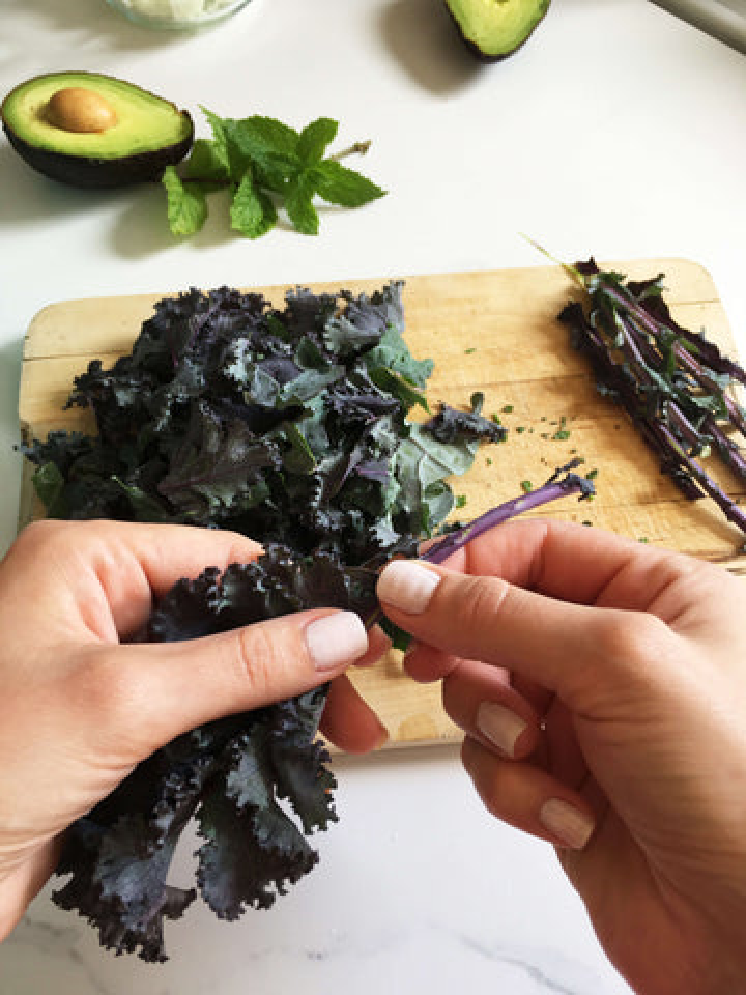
Camera-wise, the purple kale leaf at [216, 774] or the cutting board edge at [371, 280], which is closer?
purple kale leaf

What distance is the mint sprig at [264, 175] from the camera at, in m? Number only.
0.620

Which is at less depth: the spot at pixel [585, 658] or the spot at pixel [711, 160]?
spot at pixel [585, 658]

Compute the depth of the spot at pixel [666, 745] in camera coordinates. Measure in m. Number only.
0.376

